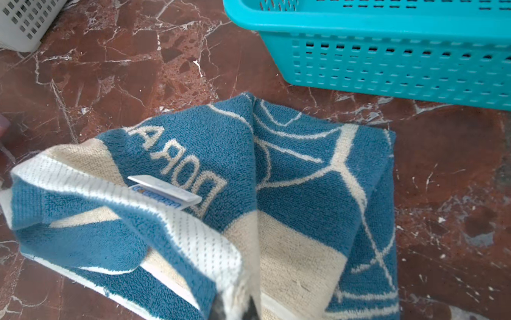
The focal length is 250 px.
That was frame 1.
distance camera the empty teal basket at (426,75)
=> around 8.0 inches
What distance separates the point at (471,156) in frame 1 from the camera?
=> around 8.8 inches
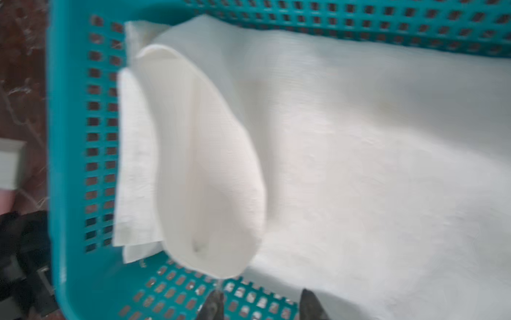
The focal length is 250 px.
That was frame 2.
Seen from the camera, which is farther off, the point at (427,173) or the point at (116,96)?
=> the point at (116,96)
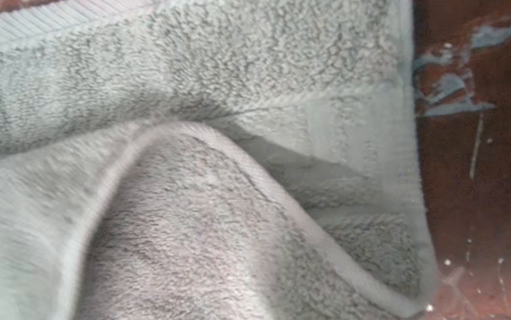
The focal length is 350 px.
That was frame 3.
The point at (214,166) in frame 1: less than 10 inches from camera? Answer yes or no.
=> yes
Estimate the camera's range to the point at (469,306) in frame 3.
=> around 4.8 inches
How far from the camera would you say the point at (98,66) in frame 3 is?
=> around 5.6 inches
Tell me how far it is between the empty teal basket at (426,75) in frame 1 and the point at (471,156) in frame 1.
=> around 2.9 inches
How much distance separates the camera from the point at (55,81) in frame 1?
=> around 13.0 inches
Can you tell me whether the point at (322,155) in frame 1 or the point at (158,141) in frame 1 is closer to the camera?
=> the point at (158,141) in frame 1
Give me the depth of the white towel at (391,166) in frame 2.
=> around 6.0 inches
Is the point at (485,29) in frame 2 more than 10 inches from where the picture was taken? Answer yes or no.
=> no
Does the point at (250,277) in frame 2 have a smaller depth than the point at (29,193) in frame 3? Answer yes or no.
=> no
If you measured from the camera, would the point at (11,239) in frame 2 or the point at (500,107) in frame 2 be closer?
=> the point at (500,107) in frame 2
